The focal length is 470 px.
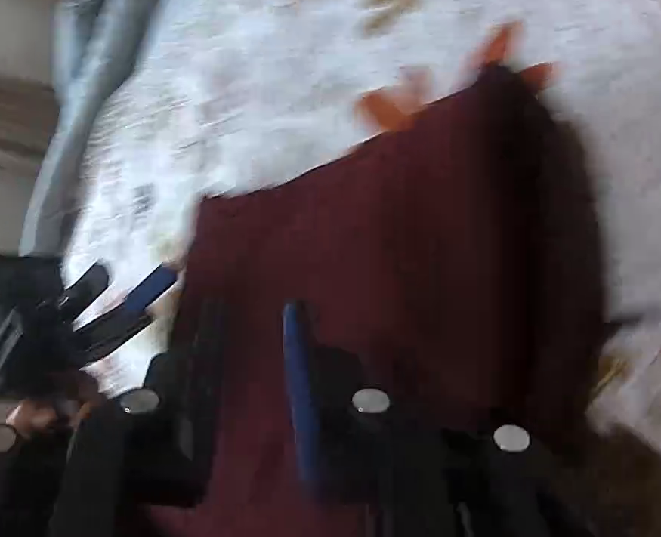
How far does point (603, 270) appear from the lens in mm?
143

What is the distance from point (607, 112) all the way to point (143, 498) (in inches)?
7.13

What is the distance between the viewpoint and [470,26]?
206 millimetres

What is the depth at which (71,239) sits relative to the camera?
1.10 m

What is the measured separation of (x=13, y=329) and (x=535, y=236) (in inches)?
12.40

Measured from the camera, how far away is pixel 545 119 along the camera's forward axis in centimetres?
16.4

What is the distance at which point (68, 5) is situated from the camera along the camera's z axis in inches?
40.37

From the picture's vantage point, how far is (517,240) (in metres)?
0.16

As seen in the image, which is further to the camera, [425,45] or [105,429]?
[425,45]

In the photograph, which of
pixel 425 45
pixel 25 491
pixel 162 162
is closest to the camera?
pixel 25 491

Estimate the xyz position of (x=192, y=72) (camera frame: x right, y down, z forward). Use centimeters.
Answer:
(-20.4, -29.4, 63.4)

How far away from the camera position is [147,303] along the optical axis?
345 mm

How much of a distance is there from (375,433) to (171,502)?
37 millimetres

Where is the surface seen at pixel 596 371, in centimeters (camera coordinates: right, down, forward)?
(9.3, 3.8, 13.9)

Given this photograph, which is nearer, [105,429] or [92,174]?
[105,429]

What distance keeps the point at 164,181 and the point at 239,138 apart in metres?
0.26

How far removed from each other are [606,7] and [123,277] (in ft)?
2.31

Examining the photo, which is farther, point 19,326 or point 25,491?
point 19,326

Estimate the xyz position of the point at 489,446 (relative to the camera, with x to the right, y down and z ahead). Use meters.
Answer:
(0.030, 0.033, 0.077)

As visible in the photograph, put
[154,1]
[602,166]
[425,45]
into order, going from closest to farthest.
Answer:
[602,166] → [425,45] → [154,1]

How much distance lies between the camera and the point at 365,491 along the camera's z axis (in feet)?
0.24

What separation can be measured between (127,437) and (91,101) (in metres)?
1.13

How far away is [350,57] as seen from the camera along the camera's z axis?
291 mm
